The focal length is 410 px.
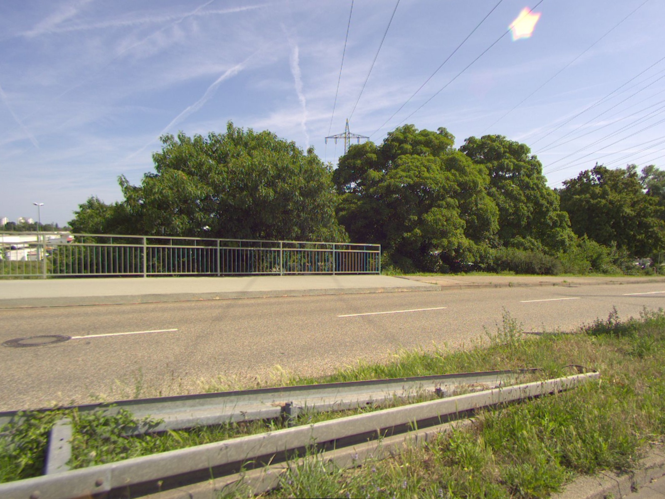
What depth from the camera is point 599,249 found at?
116 feet

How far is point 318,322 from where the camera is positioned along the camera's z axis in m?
7.88

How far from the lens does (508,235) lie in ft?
101

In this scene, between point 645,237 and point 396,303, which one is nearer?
point 396,303

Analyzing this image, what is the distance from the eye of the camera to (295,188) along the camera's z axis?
43.5 feet

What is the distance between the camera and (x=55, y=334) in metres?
6.51

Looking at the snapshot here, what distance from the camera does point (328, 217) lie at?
15775mm

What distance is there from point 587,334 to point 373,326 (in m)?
3.41

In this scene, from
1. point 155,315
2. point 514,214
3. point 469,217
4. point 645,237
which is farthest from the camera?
point 645,237

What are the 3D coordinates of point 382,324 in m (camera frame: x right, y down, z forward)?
(0.96, 1.39, 7.92)

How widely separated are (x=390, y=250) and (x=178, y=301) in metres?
16.3

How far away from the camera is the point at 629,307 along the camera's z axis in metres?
11.0

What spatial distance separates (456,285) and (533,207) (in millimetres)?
18464

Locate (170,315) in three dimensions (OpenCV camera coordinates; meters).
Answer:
(-3.41, 1.34, 8.55)

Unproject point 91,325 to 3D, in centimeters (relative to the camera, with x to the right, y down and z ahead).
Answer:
(-428, 130, 717)

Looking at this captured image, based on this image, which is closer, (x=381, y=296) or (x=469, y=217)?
(x=381, y=296)

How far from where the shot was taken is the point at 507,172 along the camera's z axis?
29.9 metres

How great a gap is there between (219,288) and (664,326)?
1006 centimetres

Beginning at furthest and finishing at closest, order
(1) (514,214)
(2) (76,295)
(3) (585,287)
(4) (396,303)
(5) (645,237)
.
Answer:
1. (5) (645,237)
2. (1) (514,214)
3. (3) (585,287)
4. (4) (396,303)
5. (2) (76,295)

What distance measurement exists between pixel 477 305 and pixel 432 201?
48.3ft

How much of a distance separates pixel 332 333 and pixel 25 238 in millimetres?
9003

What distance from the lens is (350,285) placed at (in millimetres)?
13784

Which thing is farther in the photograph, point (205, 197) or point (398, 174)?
point (398, 174)
